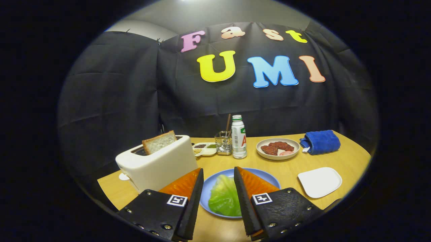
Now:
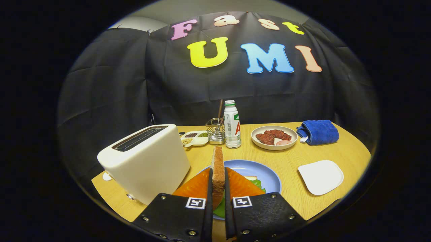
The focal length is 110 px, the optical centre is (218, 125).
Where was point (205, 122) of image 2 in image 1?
[214, 135]
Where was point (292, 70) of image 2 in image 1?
[296, 82]
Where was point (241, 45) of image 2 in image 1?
[248, 59]
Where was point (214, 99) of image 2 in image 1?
[222, 113]
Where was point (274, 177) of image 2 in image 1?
[276, 184]
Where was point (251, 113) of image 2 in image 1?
[256, 126]
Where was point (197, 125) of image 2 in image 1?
[206, 137]
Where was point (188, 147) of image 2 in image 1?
[197, 157]
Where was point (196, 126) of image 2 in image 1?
[205, 138]
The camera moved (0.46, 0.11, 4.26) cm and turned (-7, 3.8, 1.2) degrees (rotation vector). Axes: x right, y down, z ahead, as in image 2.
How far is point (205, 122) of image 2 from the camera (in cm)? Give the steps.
In image 1: (214, 135)
Lens distortion: small
With the camera's turn undone = (214, 135) rotated by (7, -3.8, -1.2) degrees = (207, 122)
Disparity in x = 207 - 205 = 2 px, too small to triangulate
Depth by eye: about 77.6 cm
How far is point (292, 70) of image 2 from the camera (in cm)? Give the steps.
In image 1: (296, 82)
Lens distortion: too large to triangulate
Depth by eye: about 53.2 cm
